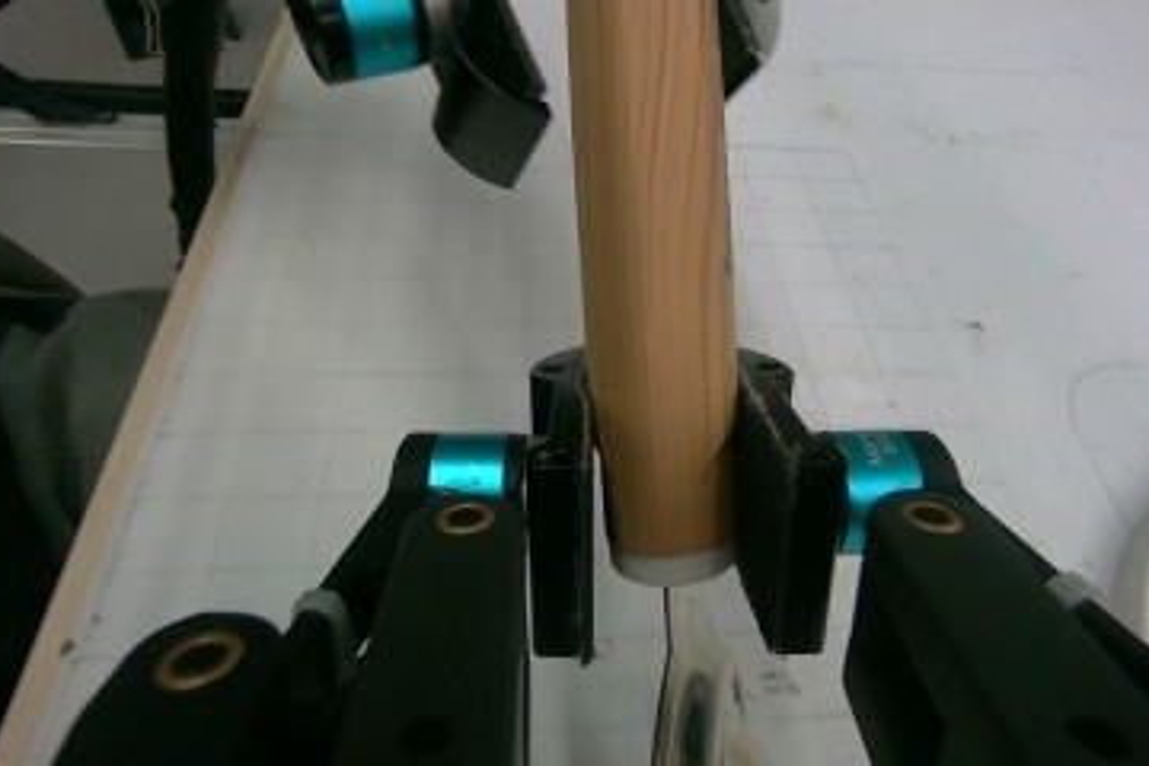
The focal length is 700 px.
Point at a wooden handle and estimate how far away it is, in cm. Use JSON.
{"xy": [646, 87], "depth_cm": 7.9}
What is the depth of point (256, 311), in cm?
21.7
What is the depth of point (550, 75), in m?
0.312
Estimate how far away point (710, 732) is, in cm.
15.0
